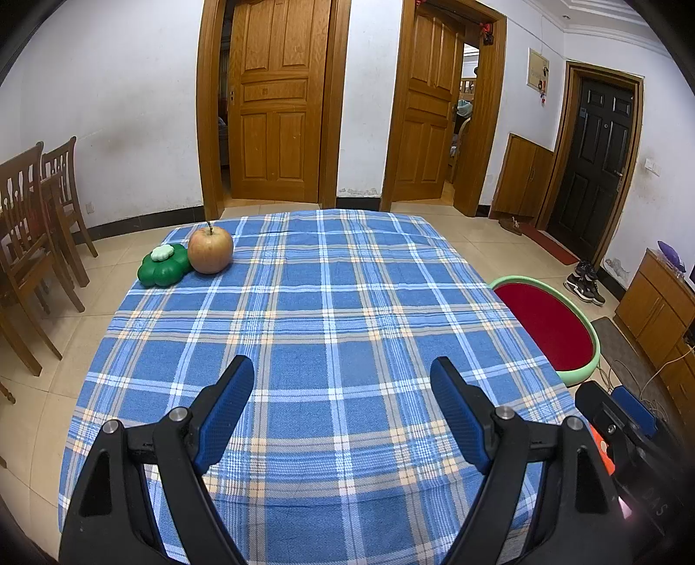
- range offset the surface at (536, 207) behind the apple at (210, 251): 195.7 cm
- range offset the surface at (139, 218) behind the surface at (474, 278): 118.7 cm
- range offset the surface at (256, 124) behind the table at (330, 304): 142.2 cm
